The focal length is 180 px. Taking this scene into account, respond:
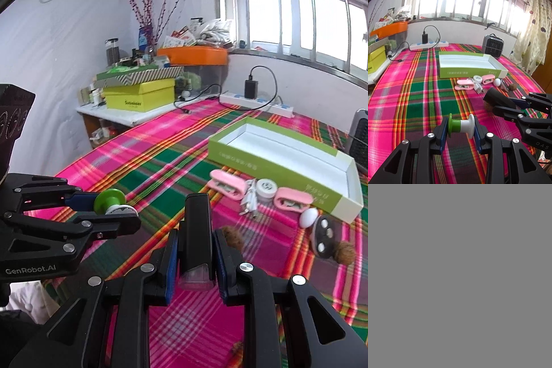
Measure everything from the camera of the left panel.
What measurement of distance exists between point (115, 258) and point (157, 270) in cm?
10.2

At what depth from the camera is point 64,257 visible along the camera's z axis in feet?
0.22

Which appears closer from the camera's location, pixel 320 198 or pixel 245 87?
pixel 320 198

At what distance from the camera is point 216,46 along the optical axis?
1.612ft

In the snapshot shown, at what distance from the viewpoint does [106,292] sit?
0.06 m

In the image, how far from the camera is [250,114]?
0.45m

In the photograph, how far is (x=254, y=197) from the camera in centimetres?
18.3

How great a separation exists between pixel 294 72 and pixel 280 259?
664mm

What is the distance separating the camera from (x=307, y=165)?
0.25 meters

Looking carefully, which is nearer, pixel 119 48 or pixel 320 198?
pixel 320 198

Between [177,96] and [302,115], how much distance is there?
472 millimetres

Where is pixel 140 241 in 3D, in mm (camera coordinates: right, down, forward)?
(-44, 58, 168)

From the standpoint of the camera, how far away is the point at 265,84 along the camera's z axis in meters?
0.57

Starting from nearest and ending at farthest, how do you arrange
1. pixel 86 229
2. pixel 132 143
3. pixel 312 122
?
pixel 86 229
pixel 132 143
pixel 312 122

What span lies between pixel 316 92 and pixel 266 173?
21.30 inches

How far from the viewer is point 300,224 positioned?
0.16 metres

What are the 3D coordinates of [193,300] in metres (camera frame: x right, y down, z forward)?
(0.006, 0.095, 0.119)

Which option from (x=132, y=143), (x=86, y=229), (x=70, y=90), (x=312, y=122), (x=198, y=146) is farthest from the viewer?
(x=70, y=90)

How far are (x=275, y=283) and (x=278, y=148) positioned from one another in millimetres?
289

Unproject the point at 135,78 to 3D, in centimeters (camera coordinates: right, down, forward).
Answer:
(-14.0, -30.1, 41.8)

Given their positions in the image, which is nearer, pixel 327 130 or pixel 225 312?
pixel 225 312

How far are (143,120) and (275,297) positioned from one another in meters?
0.50

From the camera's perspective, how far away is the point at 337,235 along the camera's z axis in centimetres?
14.3
